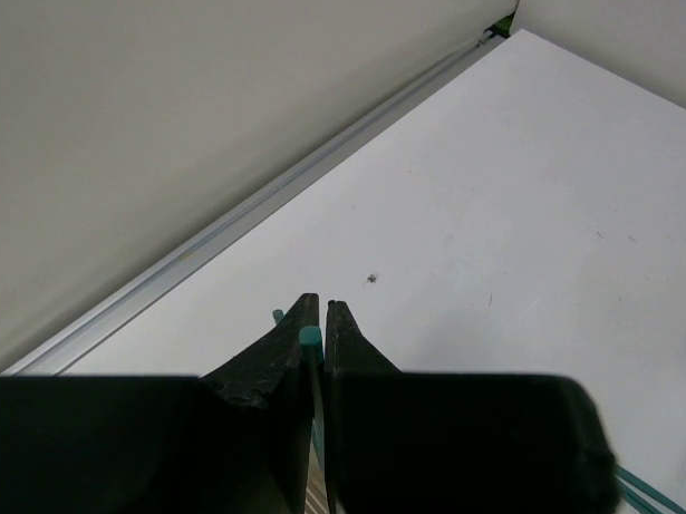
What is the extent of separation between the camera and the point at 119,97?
353 mm

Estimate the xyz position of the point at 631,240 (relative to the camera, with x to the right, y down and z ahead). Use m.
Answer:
(0.342, -0.020, 0.516)

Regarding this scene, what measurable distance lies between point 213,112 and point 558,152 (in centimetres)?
44.6

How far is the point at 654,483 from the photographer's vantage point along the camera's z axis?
1.259 feet

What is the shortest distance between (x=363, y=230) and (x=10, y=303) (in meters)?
0.364

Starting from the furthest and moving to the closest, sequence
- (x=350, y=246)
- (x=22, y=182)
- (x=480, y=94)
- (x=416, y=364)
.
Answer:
1. (x=480, y=94)
2. (x=350, y=246)
3. (x=416, y=364)
4. (x=22, y=182)

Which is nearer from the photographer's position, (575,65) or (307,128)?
(307,128)

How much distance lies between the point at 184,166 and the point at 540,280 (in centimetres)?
40.4

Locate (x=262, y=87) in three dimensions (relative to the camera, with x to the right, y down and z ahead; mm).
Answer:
(-84, -178, 459)

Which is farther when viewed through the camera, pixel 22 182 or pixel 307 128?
pixel 307 128

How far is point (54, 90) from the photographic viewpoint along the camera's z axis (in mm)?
313

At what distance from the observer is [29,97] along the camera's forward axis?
30.3cm

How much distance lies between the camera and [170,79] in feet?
1.228

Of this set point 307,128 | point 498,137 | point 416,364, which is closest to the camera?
point 416,364

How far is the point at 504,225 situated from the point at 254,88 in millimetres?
325

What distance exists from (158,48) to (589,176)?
52.0cm

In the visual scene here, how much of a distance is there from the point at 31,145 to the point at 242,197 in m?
0.257

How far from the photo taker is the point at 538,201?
546 mm

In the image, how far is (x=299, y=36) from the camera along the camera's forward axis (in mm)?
448

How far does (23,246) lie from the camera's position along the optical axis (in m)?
0.376

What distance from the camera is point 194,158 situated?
1.494 feet

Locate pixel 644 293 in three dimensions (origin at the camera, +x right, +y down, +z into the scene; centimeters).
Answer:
(33.2, 4.1, 48.0)

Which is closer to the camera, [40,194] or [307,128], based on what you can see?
[40,194]
